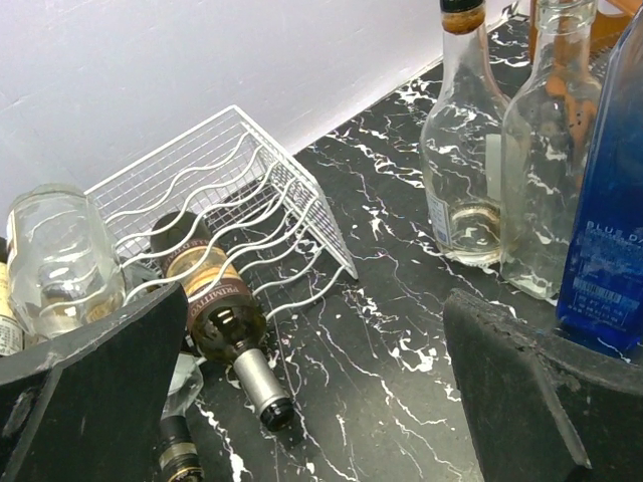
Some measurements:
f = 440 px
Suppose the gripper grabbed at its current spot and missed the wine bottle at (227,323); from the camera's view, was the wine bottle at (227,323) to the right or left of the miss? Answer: left
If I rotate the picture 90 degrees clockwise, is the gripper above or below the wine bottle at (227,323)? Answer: below
